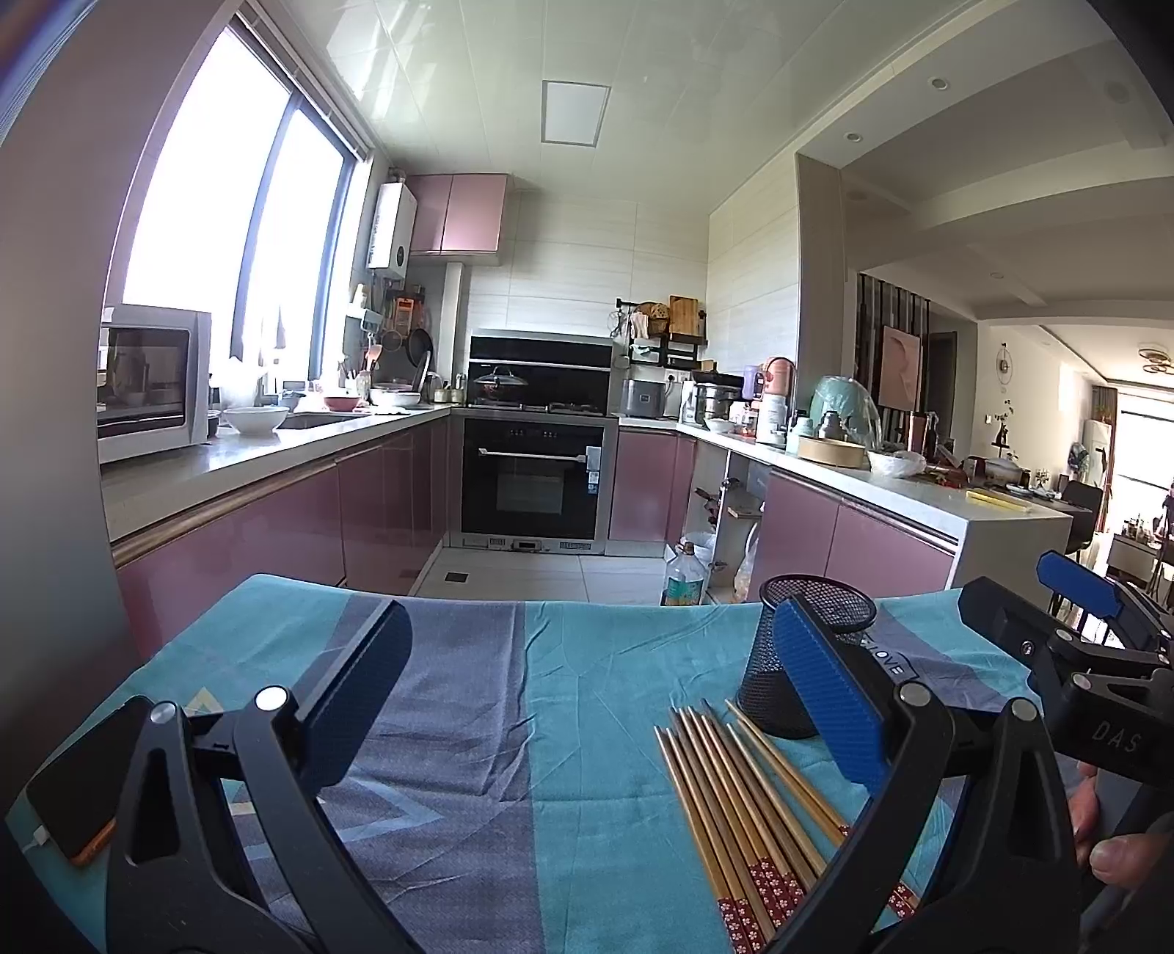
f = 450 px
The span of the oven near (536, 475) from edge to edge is 0.8 metres.
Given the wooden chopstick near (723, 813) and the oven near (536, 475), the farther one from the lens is the oven.
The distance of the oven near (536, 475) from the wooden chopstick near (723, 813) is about 2.2 metres.
